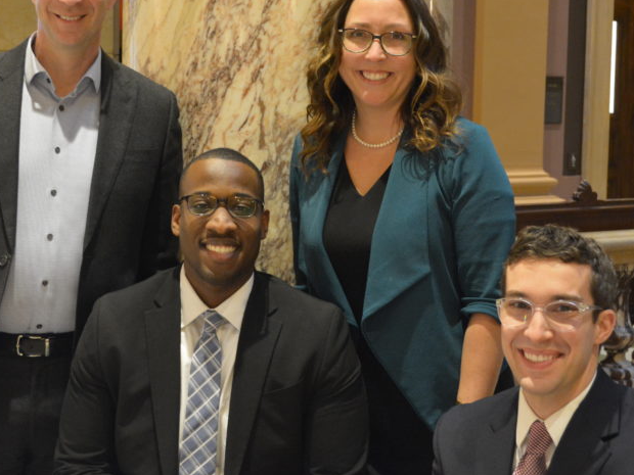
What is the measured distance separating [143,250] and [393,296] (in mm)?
705

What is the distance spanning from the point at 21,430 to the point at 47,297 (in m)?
0.31

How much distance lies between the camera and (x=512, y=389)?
2.12 metres

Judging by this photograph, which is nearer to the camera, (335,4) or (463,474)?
(463,474)

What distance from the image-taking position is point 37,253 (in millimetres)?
2614

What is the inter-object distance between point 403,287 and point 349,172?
0.30 metres

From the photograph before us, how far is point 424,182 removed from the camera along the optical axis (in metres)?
2.36

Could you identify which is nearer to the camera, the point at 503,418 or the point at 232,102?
the point at 503,418

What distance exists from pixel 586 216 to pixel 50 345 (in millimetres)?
4438

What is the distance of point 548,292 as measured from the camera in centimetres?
197

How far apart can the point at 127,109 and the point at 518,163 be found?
6952mm

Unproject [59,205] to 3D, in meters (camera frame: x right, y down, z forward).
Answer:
(-0.58, -0.07, 2.62)

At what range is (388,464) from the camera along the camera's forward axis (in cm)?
247

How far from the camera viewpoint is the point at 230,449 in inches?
92.9

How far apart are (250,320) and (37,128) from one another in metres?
0.69

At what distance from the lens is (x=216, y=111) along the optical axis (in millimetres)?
2821

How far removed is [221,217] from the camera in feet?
7.67

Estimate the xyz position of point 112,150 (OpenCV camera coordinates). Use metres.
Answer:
(-0.46, -0.20, 2.63)

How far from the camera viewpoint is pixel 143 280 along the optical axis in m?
2.69

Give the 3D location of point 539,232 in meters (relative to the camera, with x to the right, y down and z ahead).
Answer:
(0.38, -0.01, 2.02)

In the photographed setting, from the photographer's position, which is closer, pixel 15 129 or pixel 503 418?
pixel 503 418
